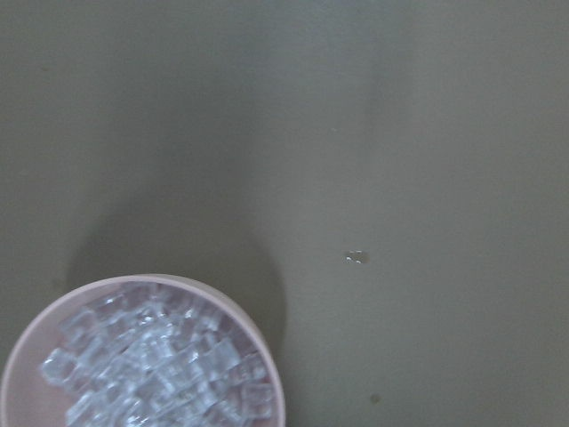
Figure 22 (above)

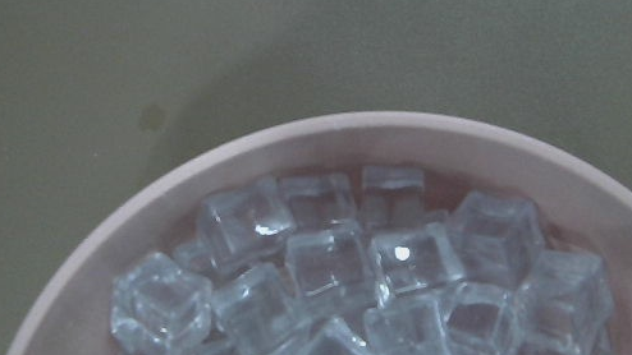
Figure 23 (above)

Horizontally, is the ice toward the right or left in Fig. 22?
left

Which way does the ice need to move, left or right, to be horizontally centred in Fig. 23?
left

